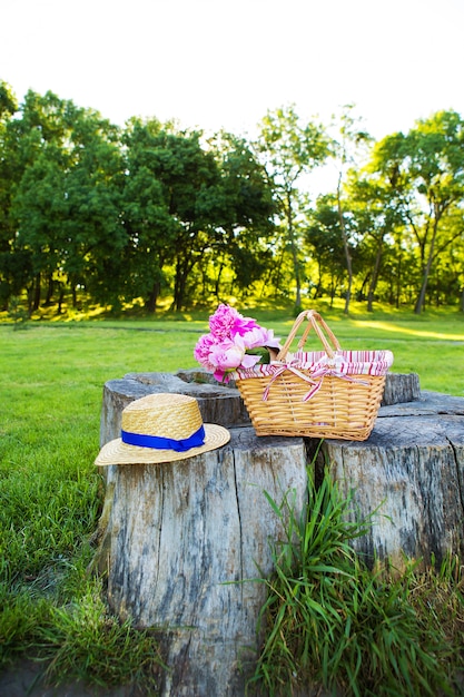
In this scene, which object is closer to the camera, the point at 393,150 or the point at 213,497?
the point at 213,497

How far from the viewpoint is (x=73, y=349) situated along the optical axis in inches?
435

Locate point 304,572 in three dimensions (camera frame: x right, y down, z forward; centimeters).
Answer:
(29, 89, 199)

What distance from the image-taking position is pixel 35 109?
26922 millimetres

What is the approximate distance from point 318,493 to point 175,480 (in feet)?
2.09

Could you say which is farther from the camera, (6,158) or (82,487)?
(6,158)

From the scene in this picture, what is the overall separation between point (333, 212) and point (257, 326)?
109 feet

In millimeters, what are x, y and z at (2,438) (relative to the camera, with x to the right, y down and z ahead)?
(-2037, 796, 4445)

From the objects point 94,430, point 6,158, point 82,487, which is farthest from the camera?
point 6,158

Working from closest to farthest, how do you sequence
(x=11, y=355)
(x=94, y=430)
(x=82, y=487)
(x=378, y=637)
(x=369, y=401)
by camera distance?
(x=378, y=637), (x=369, y=401), (x=82, y=487), (x=94, y=430), (x=11, y=355)

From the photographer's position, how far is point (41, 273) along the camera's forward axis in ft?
99.2

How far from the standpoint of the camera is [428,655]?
6.02 ft

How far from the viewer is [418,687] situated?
1.77 m

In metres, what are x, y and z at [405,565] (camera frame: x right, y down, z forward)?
(0.75, 0.93, 2.16)

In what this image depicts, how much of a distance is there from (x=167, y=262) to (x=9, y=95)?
12.6 meters

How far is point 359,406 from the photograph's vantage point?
2.23 meters

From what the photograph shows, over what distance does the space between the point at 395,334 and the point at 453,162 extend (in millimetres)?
16928

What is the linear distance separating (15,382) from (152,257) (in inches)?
744

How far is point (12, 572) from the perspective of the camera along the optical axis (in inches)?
96.2

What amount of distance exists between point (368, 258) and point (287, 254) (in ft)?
19.7

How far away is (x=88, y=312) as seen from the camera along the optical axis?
95.1 ft

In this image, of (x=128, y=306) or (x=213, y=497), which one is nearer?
(x=213, y=497)

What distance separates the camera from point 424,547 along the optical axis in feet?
7.32
